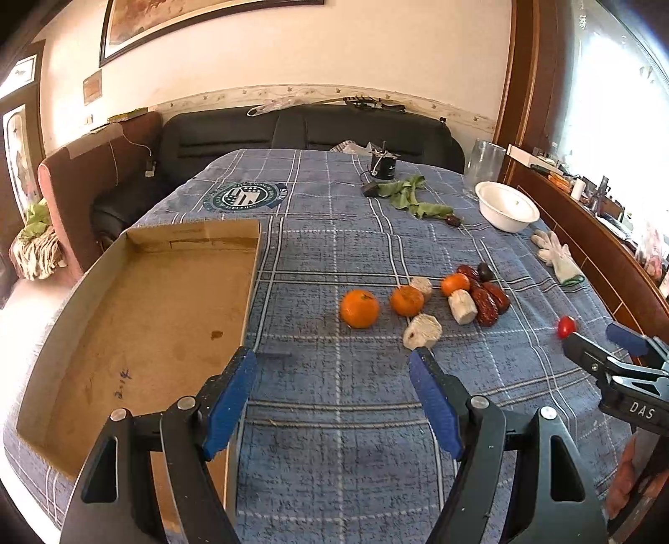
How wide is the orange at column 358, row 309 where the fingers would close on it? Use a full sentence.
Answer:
A grasp on the orange at column 358, row 309 requires a jaw opening of about 3.5 cm.
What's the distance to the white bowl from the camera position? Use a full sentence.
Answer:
From where the picture was taken, the white bowl is about 46.7 cm away.
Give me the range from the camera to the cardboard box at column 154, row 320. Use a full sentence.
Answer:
From the lens, the cardboard box at column 154, row 320 is about 20.8 cm away.
